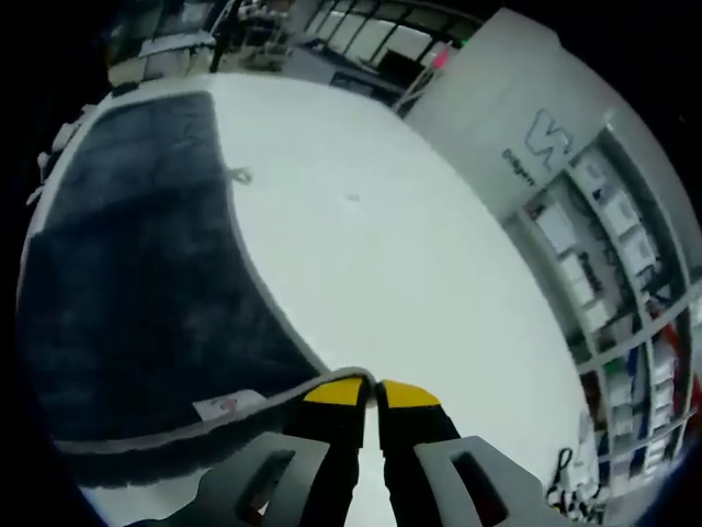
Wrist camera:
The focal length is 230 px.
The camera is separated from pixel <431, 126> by 2238 mm.
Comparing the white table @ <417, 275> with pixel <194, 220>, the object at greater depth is the white table @ <417, 275>.
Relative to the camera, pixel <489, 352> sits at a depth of 324 mm.
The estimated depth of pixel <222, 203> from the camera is 224 mm.
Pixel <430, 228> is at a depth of 421 mm.
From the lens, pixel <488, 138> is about 1896 mm away.
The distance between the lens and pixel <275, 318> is 200 mm.
